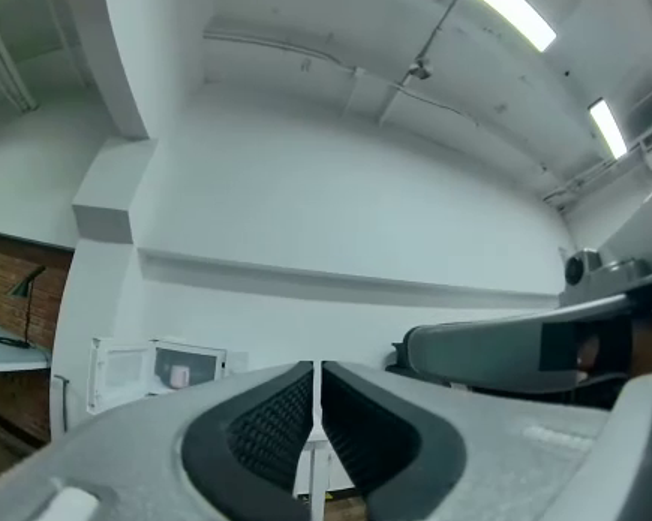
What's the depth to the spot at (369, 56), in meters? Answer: 1.516 meters
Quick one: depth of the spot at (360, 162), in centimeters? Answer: 175.7 centimeters
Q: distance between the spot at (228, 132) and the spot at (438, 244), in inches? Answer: 73.3 inches
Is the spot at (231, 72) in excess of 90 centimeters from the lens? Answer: yes
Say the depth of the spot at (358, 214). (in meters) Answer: 1.568 meters
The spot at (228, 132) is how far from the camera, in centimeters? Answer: 148.0 centimeters
